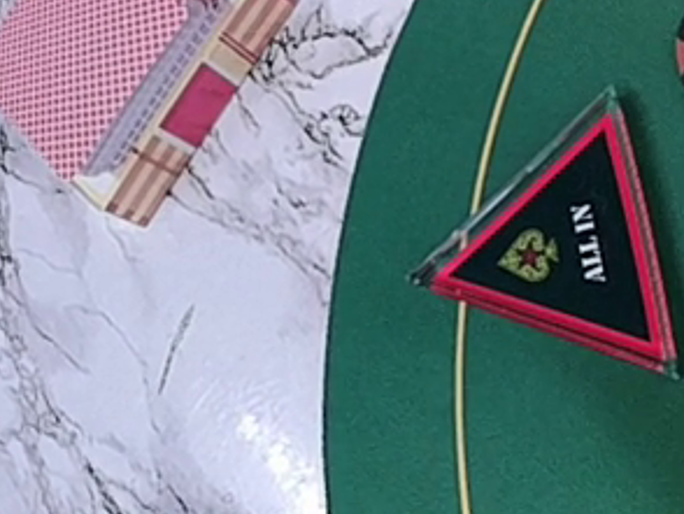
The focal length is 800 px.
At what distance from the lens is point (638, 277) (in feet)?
0.58

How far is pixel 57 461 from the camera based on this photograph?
251 millimetres

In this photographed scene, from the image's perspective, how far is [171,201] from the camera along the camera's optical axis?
253 millimetres

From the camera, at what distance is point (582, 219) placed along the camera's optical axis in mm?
185

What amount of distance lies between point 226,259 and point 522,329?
9.3 centimetres

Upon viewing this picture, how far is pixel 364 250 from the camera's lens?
0.21 m

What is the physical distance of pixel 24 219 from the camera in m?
0.29

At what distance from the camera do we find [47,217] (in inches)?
11.07

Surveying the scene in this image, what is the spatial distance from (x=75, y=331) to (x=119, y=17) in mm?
106

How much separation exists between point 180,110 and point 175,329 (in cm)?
6.7

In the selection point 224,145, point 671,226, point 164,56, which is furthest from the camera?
point 224,145

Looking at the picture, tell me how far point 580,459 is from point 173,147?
152 mm

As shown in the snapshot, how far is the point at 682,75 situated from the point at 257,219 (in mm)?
126

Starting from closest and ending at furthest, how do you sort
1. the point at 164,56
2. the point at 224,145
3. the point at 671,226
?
1. the point at 671,226
2. the point at 164,56
3. the point at 224,145

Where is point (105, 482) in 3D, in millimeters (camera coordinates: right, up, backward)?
(-74, -72, -239)

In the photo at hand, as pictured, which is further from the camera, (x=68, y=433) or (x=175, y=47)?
(x=68, y=433)

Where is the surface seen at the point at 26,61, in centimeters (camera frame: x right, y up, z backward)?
(-10.6, 6.7, -25.2)

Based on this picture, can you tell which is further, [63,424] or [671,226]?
[63,424]

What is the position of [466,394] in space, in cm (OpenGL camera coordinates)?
(3.1, -3.3, -19.2)

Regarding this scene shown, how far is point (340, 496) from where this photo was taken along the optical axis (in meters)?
0.20

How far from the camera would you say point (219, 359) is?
0.23 metres

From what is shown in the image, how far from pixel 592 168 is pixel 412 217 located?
49 millimetres
